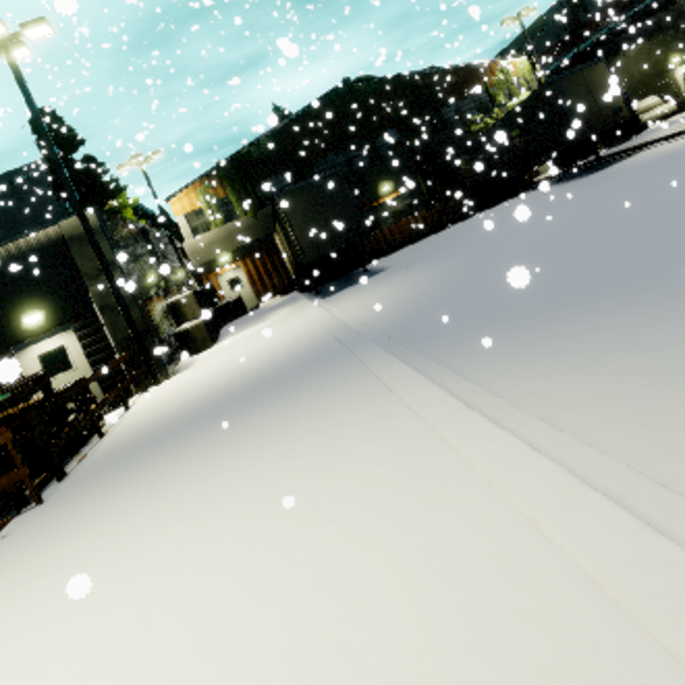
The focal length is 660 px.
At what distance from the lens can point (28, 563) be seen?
293 inches

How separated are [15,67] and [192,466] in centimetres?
1387

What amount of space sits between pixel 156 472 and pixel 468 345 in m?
4.11

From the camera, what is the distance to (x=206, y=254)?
127 ft

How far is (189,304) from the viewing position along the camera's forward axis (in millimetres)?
22900

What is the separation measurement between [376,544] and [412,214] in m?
37.3

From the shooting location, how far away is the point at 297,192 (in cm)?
2398

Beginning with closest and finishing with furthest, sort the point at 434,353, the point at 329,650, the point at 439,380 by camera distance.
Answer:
the point at 329,650, the point at 439,380, the point at 434,353

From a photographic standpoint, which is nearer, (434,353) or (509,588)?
(509,588)

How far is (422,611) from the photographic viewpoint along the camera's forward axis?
332 cm

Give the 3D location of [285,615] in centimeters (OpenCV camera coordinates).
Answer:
(-28, 139, 391)

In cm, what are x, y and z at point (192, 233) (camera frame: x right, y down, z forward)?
(-852, -651, 3854)

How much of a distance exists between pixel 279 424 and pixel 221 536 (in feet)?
8.72

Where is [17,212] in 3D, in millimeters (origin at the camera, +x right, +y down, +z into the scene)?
(-24424, -10271, 51901)

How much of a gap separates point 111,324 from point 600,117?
64.5ft

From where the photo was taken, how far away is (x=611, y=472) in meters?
3.98

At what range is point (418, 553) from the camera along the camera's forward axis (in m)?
3.81

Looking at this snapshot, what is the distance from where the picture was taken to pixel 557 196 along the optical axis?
22.9 metres

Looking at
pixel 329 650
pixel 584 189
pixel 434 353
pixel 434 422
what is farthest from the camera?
pixel 584 189

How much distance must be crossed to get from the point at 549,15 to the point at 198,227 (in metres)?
31.2

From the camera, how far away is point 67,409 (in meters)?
13.4

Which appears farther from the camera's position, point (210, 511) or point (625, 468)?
point (210, 511)

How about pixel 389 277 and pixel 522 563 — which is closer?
pixel 522 563
